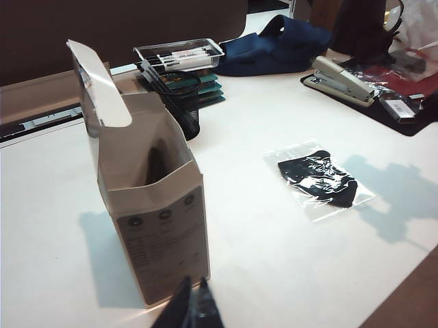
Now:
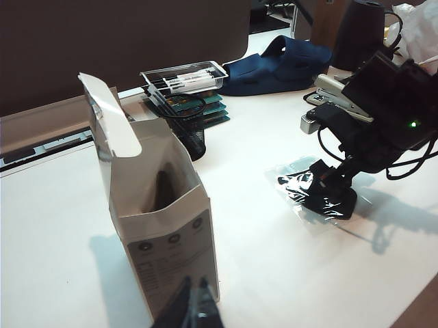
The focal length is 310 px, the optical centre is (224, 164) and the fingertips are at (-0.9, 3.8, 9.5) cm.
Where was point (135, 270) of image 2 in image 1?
[125, 246]
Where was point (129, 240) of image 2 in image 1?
[118, 214]
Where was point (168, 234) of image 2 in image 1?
[159, 209]
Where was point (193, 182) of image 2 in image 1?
[186, 159]
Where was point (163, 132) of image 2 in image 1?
[156, 107]
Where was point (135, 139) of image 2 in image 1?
[125, 108]
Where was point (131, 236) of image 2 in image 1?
[120, 211]
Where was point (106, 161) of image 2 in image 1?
[96, 137]
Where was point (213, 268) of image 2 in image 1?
[205, 246]
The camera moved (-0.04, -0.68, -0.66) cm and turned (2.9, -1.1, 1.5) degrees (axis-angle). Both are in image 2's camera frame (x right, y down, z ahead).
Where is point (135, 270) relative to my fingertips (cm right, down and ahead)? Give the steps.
Same point in image 1: (125, 246)
Lens distortion: small
Corrected for the turn = (125, 246) rotated by (-2.9, 1.1, -1.5) degrees = (132, 265)
Parallax in y = 265 − 270 = -5 px, too small to triangulate
Depth by eye ≈ 26.2 cm
Right of the camera = (x − centre x) × depth / focal length = (135 − 224) × 26.2 / 310 = -7.5 cm
Down from the camera = (y − centre y) × depth / focal length = (270 − 164) × 26.2 / 310 = 9.0 cm
From the fingertips = (right, down, depth) − fingertips = (-7.5, 9.0, 26.2) − (-0.9, 3.8, 9.5) = (-6.6, 5.2, 16.7) cm
Between the fingers? no
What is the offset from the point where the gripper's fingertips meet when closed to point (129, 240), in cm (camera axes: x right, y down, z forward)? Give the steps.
Same point in image 1: (118, 214)
Lens distortion: small
Corrected for the turn = (118, 214) rotated by (-2.9, 1.1, -1.5) degrees = (125, 233)
Parallax in y = 233 − 240 = -7 px, too small to triangulate
Depth by eye ≈ 23.7 cm
Right of the camera = (x − centre x) × depth / focal length = (129 − 224) × 23.7 / 310 = -7.3 cm
Down from the camera = (y − centre y) × depth / focal length = (240 − 164) × 23.7 / 310 = 5.8 cm
From the fingertips = (right, down, depth) − fingertips = (-7.3, 5.8, 23.7) − (-0.9, 3.8, 9.5) = (-6.4, 2.0, 14.2) cm
Between the fingers? no
